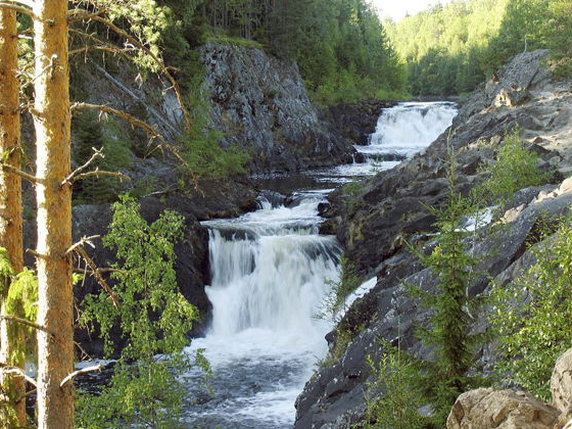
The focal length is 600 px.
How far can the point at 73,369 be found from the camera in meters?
5.42

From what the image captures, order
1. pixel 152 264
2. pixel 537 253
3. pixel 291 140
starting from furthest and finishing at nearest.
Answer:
1. pixel 291 140
2. pixel 152 264
3. pixel 537 253

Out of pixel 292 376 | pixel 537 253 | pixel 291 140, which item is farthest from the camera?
pixel 291 140

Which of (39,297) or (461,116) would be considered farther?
(461,116)

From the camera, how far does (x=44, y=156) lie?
5.18m

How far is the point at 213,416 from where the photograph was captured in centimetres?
1384

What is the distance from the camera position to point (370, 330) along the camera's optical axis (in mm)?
12970

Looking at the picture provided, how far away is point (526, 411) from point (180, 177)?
896 inches

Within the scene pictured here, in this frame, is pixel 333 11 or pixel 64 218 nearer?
pixel 64 218

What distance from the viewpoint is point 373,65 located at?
7975cm

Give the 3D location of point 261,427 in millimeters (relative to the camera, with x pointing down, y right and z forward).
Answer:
(4707, -531, 13271)

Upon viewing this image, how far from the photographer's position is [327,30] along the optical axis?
7002 centimetres

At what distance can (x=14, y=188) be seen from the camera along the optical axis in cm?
640

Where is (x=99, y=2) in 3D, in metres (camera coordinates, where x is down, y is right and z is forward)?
(-2.18, -1.92, 6.16)

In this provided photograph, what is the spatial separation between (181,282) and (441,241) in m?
13.4

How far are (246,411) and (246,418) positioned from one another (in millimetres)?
341

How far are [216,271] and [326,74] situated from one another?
45.7 meters

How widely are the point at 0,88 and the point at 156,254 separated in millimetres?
3504

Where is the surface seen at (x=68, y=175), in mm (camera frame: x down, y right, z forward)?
(-346, -1908, 5268)

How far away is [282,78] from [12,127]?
139ft

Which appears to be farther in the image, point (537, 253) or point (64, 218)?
point (537, 253)

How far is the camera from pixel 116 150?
24059 mm

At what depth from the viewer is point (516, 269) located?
10505 millimetres
